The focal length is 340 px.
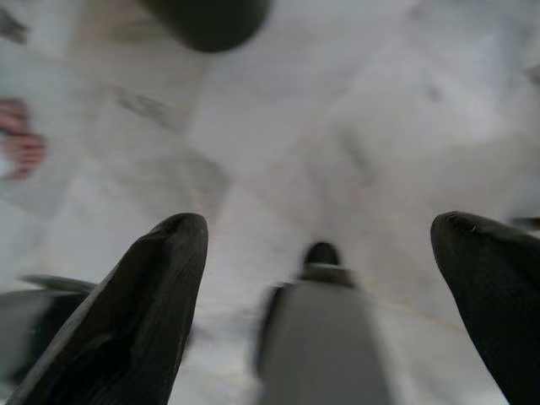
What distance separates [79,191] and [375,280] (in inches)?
25.09

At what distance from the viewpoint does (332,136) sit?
623 mm

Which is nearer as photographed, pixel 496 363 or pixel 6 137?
pixel 496 363

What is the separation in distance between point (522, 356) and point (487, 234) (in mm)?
26

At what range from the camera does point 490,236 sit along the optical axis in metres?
0.075

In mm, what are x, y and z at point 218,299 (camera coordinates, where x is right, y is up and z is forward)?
(-96, -185, 644)

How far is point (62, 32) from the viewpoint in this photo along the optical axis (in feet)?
2.585

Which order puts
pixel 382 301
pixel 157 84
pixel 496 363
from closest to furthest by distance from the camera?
1. pixel 496 363
2. pixel 382 301
3. pixel 157 84

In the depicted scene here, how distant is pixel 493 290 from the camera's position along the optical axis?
73 millimetres

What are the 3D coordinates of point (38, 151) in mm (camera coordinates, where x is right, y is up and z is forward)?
(-519, 113, 761)

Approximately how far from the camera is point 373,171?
60.7cm

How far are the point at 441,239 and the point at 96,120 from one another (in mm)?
816

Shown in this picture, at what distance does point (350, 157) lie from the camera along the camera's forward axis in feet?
2.016

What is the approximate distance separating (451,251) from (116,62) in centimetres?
85.7

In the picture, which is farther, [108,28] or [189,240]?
[108,28]

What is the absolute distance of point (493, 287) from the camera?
0.240 feet

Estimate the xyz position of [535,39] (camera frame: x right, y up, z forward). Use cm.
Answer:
(45.6, 28.0, 58.4)

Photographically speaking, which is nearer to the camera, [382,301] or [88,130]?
[382,301]

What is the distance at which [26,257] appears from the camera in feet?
2.458

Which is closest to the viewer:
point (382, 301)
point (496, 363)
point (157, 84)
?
point (496, 363)

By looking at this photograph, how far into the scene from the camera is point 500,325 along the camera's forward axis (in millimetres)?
72

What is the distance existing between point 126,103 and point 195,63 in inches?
6.99
